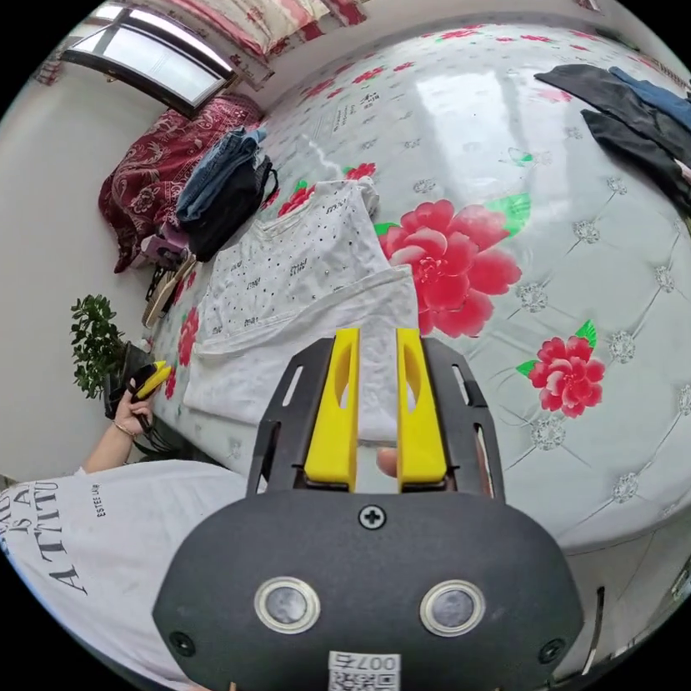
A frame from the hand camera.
* **camera proximity the spot at pixel 250,269 vs the spot at pixel 477,288:** The spot at pixel 477,288.
* **real distance the spot at pixel 250,269 to the spot at pixel 451,230:** 45.3 cm.
* **distance camera to the spot at pixel 553,376:** 17.1 cm.
* **the spot at pixel 375,479 camera depth:** 25.2 cm.
* **farther from viewpoint the spot at pixel 513,245 vs the spot at pixel 451,230:** The spot at pixel 451,230.
